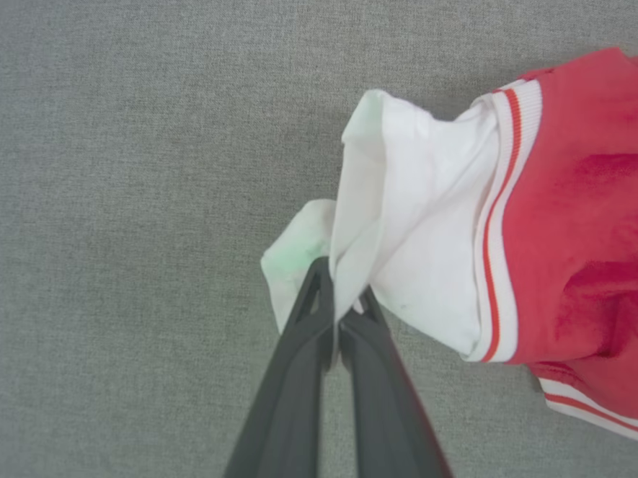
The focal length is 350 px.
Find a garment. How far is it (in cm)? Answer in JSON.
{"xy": [628, 280], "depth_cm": 14.8}
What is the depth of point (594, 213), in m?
0.153
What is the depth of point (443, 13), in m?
0.199
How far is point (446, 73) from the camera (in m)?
0.192
